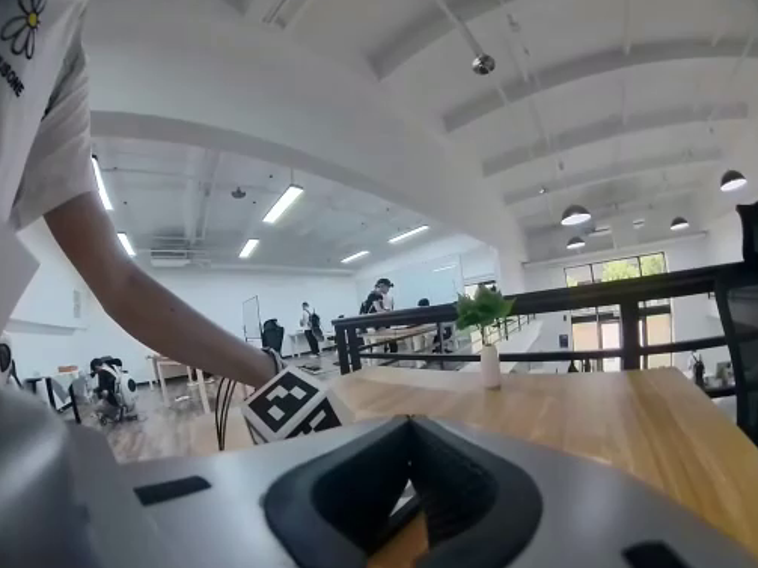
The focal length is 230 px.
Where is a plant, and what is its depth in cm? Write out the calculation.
Position in the image: (482, 311)
Opposite edges: (469, 327), (492, 291)
Apparent size = √((492 - 469)² + (327 - 291)²) = 43 px
True size ≈ 11.2 cm
Distance = focal length · true size / apparent size = 230 · 11.2 / 43 = 59.9 cm
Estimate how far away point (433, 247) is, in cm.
543.2
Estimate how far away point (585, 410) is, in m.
0.384
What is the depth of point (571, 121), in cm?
252.5
